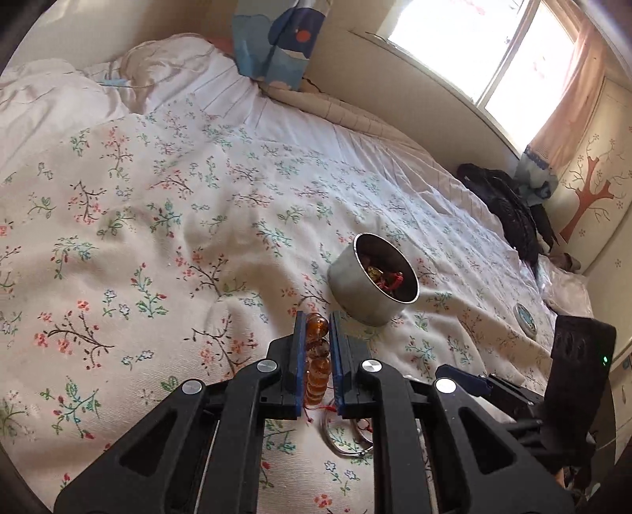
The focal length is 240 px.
Would you mind estimating how wide the round metal bowl at pixel <358, 295> is? Roughly is fine.
=> approx. 9 centimeters
Please report the distance between the lens and the floral bedspread at pixel <165, 243>. Roughly is fine.
=> approx. 20 centimeters
between the black bag at pixel <492, 186> and the round metal bowl at pixel <358, 295> which is further from camera
=> the black bag
